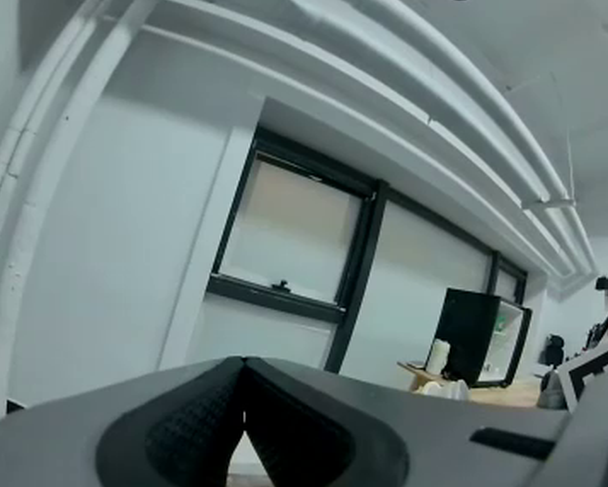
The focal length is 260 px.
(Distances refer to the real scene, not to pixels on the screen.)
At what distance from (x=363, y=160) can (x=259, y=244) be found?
77.4 centimetres

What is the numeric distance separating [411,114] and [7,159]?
70.51 inches

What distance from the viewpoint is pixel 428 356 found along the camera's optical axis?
4.531 ft

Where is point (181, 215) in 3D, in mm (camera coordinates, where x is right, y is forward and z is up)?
(-470, 913, 109)

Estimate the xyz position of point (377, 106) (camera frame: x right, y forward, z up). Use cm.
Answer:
(42.3, 132.2, 73.3)

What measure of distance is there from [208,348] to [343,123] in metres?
1.365

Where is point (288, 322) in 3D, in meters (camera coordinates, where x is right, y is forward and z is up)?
(-0.078, 1.459, -0.455)

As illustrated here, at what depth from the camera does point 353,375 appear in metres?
1.654

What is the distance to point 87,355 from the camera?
743 mm

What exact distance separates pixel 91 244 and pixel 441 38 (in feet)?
5.142

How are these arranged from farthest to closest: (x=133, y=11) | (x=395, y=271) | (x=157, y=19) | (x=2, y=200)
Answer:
(x=395, y=271) → (x=157, y=19) → (x=133, y=11) → (x=2, y=200)

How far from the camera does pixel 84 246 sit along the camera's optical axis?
29.15 inches

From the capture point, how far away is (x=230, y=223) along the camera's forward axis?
1294 millimetres

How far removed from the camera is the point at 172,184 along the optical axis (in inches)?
35.25

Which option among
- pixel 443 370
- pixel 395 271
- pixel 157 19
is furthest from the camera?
pixel 395 271

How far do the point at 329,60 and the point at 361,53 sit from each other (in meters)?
0.205

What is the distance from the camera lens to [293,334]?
1.477 m

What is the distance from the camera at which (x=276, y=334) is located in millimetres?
1430

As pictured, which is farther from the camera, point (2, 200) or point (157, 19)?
point (157, 19)

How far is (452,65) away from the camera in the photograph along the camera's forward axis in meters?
0.885

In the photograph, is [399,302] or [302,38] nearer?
[302,38]

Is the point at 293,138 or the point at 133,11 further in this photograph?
the point at 293,138

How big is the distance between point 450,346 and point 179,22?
2182 mm
